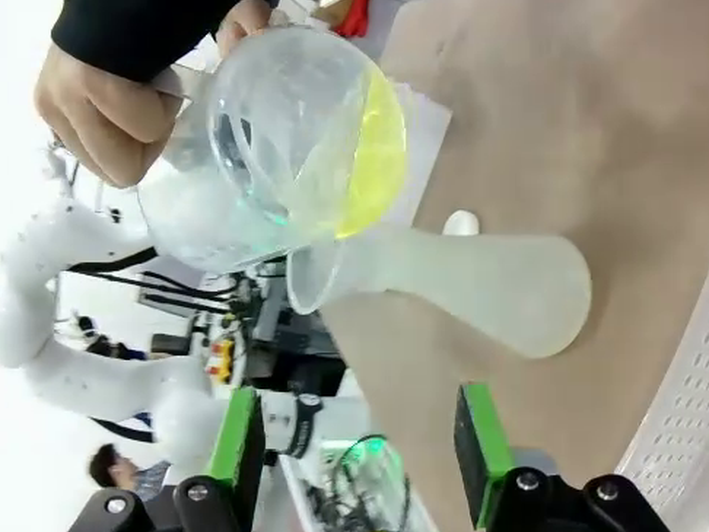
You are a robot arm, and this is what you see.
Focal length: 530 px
**Question:** Point 448,480 is how far from the camera? (in meters)
**Answer:** Approx. 0.50 meters.

**Question:** Point 700,404 is how far from the camera? (in meters)
**Answer:** Approx. 0.24 meters.

**Question:** Point 330,363 is how far from the camera? (in meters)
**Answer:** Approx. 2.53 meters.

**Question:** Point 22,282 is how far from the camera? (in meters)
**Answer:** Approx. 0.67 meters.

**Question:** Point 229,322 is how far from the camera? (in meters)
**Answer:** Approx. 2.37 meters.

